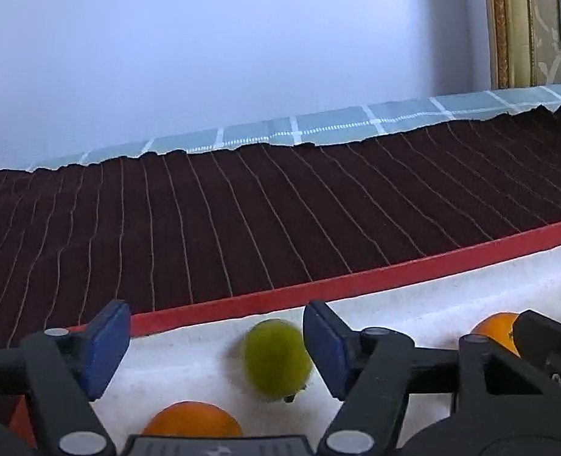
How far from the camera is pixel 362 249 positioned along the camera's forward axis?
0.296 meters

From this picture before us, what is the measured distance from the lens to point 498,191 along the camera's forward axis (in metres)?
0.331

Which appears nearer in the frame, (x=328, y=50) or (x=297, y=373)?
(x=297, y=373)

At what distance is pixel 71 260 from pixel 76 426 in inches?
11.48

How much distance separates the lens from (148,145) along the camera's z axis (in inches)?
21.15

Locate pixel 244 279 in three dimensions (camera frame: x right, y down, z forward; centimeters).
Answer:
(-2.2, 3.2, 28.4)

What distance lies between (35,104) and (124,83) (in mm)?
211

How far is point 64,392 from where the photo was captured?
0.235 feet

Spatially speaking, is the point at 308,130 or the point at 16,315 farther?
the point at 308,130

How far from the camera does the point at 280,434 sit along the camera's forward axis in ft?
0.607

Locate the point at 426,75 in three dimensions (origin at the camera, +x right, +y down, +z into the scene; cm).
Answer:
(26.3, -26.1, 74.0)

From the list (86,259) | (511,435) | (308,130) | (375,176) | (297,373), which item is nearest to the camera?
(511,435)

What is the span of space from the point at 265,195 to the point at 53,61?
2.102 ft

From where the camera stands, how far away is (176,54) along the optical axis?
2.462 ft

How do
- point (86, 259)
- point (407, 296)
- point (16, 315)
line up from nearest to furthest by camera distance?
point (407, 296) → point (16, 315) → point (86, 259)

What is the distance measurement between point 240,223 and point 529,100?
413mm

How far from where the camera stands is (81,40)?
73.9cm

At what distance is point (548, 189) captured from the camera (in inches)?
12.64

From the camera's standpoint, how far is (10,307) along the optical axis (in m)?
0.281

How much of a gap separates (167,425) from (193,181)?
0.289m

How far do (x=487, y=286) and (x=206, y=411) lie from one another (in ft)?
0.521

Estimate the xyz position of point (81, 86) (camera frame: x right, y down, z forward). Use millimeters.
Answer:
(-379, -271, 786)

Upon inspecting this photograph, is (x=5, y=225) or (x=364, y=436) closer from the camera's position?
(x=364, y=436)
